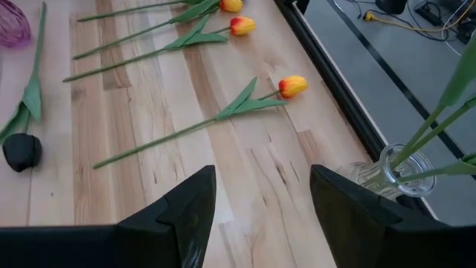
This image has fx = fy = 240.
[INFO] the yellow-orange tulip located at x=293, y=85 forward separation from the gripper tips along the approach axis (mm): 285
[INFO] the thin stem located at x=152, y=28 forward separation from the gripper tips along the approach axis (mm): 376
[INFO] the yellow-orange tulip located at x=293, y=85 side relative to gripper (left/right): right
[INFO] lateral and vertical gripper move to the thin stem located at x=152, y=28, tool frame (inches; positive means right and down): [-6.7, -3.3]
